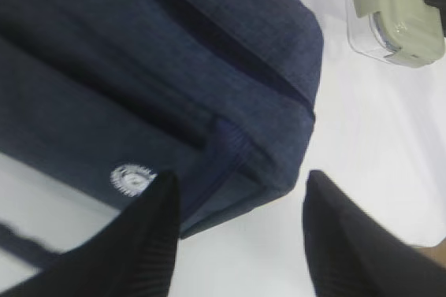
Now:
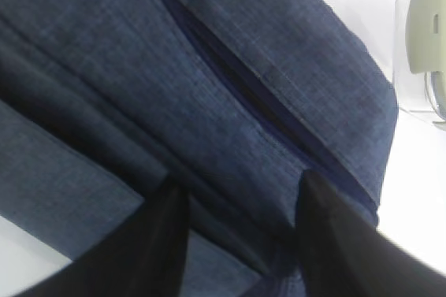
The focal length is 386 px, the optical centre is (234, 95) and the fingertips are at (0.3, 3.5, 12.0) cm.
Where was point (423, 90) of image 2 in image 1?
[370, 30]
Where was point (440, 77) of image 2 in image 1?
[380, 16]
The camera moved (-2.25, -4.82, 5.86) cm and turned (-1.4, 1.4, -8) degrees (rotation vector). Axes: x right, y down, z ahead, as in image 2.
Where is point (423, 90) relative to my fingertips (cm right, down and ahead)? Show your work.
Same point in image 1: (370, 30)
Lens distortion: small
Corrected for the turn = (370, 30) rotated by (1.4, -1.4, 8) degrees = (368, 40)
Parallax in x = 368 - 423 = -55 px
Pixels from centre = 368 - 234 = 134 px
Depth = (focal length * move right - pixels from centre * move ahead) / parallax = (386 * (-2.25) - 134 * 5.86) / (-55) = (-868.5 - 785.24) / (-55) = -1653.74 / (-55) = 30.1 cm
Right of the camera: about 14.5 cm
Down from the camera: about -0.4 cm
Offset = (right, down, depth) - fingertips = (14.5, -0.4, 30.1) - (0.3, 3.5, 12.0) = (14.2, -3.9, 18.1) cm
If I closed now, would that point be between the fingertips? no
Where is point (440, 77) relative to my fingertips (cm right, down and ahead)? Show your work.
Same point in image 1: (380, 16)
Lens distortion: small
Corrected for the turn = (380, 16) rotated by (1.4, -1.4, 8) degrees = (380, 27)
Parallax in x = 380 - 440 = -60 px
Pixels from centre = 380 - 234 = 146 px
Depth = (focal length * move right - pixels from centre * move ahead) / parallax = (386 * (-2.25) - 146 * 5.86) / (-60) = (-868.5 - 855.56) / (-60) = -1724.06 / (-60) = 28.7 cm
Right of the camera: about 15.1 cm
Down from the camera: about -1.4 cm
Offset = (right, down, depth) - fingertips = (15.1, -1.4, 28.7) - (0.3, 3.5, 12.0) = (14.8, -4.9, 16.7) cm
If I closed now, would that point be between the fingertips? no
